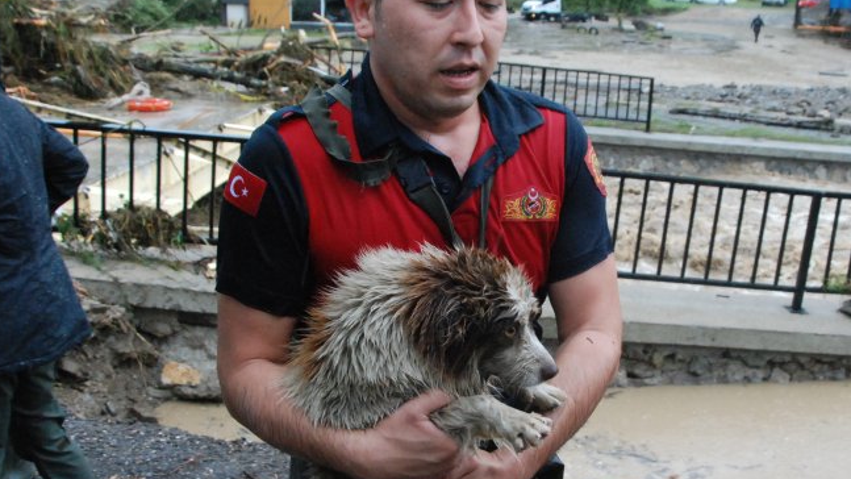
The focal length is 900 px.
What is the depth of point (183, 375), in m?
6.93
